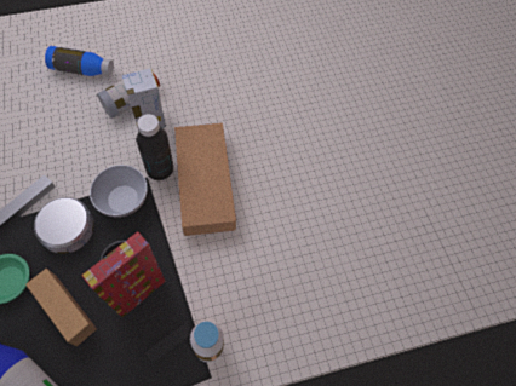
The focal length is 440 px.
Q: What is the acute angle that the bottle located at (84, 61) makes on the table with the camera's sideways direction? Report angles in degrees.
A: 10
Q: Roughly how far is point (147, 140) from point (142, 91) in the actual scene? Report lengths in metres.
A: 0.10
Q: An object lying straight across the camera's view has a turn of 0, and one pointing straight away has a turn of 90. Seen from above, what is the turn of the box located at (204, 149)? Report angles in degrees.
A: 81
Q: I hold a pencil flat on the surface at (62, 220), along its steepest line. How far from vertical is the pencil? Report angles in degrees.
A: 90
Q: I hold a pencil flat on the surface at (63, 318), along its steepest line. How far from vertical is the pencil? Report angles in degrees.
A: 90
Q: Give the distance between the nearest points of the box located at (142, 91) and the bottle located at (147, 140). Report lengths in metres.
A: 0.05
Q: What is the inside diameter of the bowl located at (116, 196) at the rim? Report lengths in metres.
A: 0.09
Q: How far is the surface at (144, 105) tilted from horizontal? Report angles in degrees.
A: 90
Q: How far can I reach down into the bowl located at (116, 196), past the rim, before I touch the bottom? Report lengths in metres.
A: 0.04
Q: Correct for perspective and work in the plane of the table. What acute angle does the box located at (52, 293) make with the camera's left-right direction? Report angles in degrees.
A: 45
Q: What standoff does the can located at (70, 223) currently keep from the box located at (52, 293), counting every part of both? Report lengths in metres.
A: 0.03
